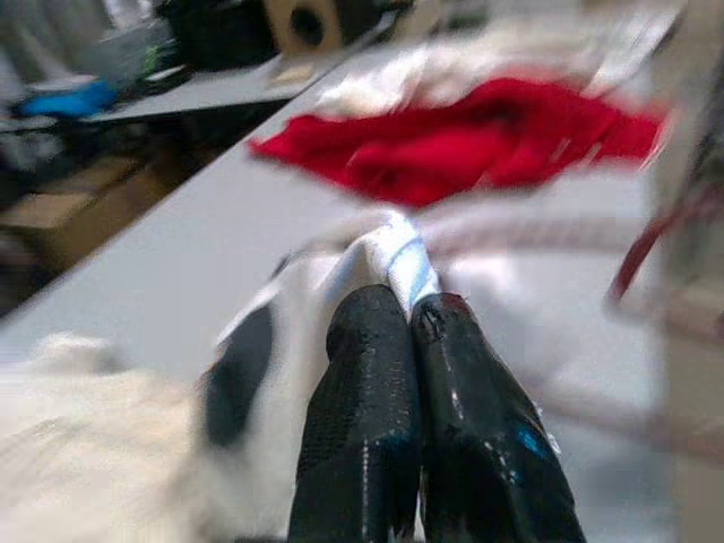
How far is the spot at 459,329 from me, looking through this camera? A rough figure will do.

approximately 7 centimeters

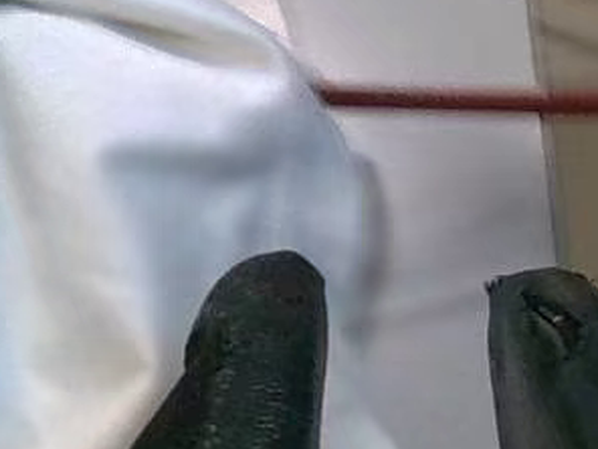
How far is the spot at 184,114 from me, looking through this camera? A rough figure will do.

approximately 19 centimeters

